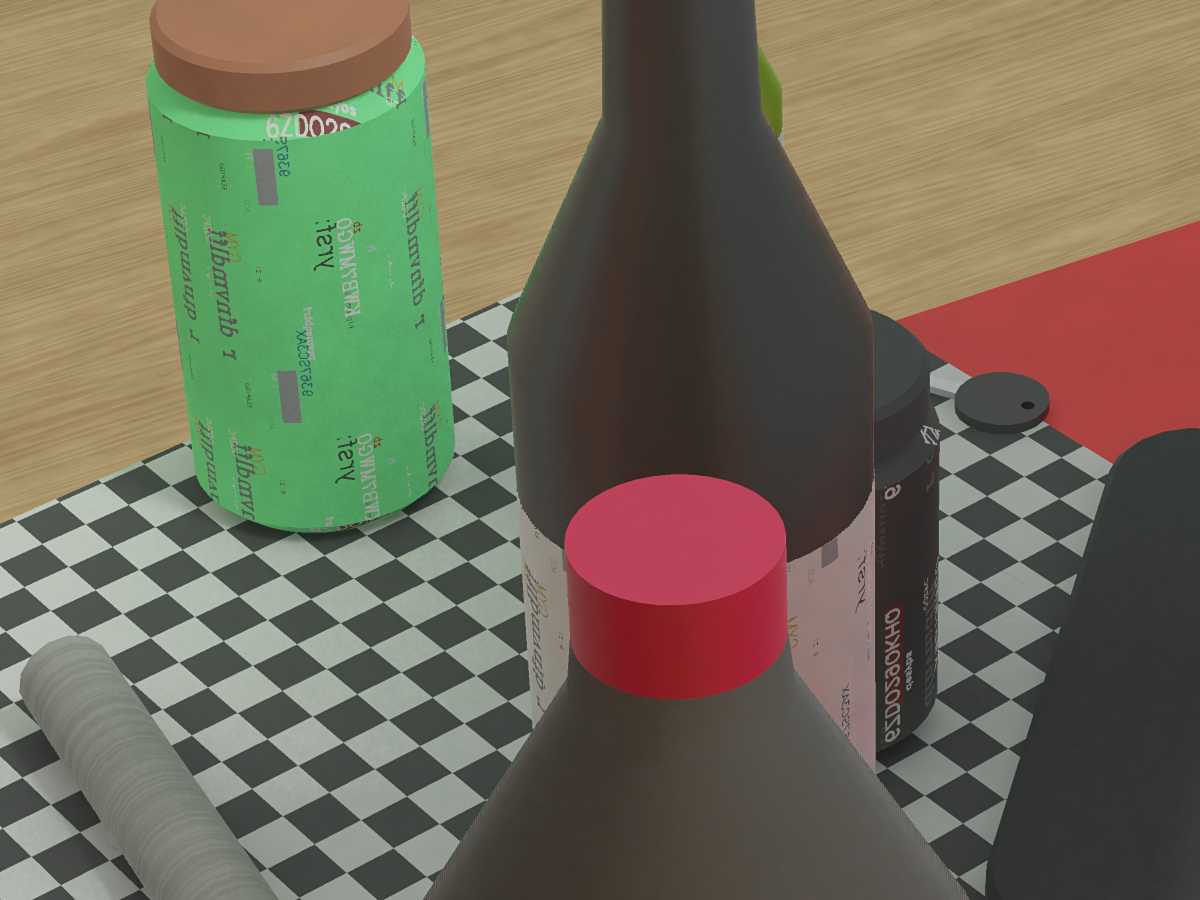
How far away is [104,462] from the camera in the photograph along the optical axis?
258.8 centimetres

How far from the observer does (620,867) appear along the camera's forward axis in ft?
1.699

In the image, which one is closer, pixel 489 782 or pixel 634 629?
pixel 634 629

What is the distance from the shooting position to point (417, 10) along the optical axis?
10.187ft

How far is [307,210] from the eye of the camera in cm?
98.4

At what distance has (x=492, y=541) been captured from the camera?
104.2 centimetres

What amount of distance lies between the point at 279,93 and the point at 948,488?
0.733 ft

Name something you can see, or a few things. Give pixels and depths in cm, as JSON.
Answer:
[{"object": "jar", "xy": [303, 255], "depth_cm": 99.1}]

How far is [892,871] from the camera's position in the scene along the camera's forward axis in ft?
1.753

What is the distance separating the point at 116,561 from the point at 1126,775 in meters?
0.289

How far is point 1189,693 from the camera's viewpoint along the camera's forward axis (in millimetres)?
959

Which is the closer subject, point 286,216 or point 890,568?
point 890,568

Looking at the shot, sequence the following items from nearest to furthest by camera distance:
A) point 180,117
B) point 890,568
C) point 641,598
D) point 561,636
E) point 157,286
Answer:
point 641,598, point 561,636, point 890,568, point 180,117, point 157,286

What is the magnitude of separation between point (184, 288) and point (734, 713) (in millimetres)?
526

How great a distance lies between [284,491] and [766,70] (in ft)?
0.600

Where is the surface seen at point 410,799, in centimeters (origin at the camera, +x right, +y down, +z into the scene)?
(-4.8, 8.8, 95.3)

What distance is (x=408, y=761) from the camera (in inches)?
38.02

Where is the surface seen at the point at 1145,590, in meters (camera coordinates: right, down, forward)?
(0.143, 0.037, 0.995)
